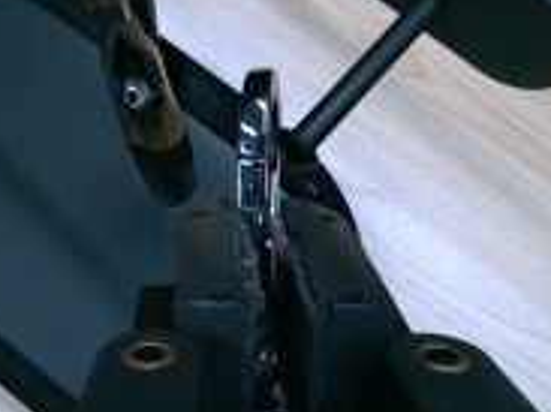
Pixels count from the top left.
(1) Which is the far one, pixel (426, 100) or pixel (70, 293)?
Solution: pixel (426, 100)
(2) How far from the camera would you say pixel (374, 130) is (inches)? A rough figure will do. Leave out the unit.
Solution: 13
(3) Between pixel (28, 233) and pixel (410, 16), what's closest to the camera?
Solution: pixel (410, 16)
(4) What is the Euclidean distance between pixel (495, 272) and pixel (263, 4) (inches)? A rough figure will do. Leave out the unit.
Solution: 7
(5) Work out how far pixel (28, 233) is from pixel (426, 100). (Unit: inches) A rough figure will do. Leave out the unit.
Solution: 8
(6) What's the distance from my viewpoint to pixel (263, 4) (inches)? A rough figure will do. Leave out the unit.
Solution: 13
